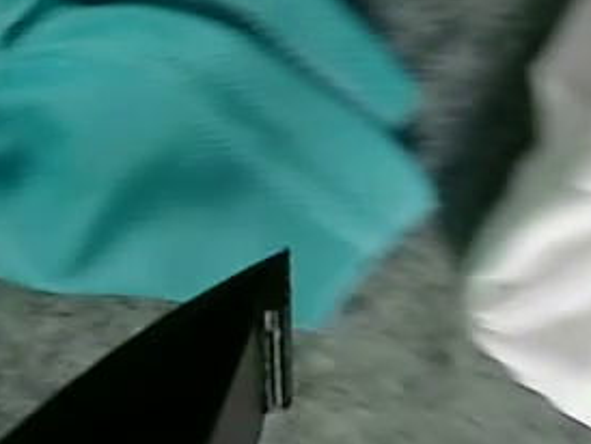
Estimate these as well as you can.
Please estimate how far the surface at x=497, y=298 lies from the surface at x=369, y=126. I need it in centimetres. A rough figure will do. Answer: roughly 3 cm
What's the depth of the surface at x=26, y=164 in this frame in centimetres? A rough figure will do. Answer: roughly 16 cm
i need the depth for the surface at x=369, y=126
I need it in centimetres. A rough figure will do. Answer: roughly 15 cm
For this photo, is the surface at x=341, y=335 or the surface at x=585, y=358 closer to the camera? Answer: the surface at x=585, y=358
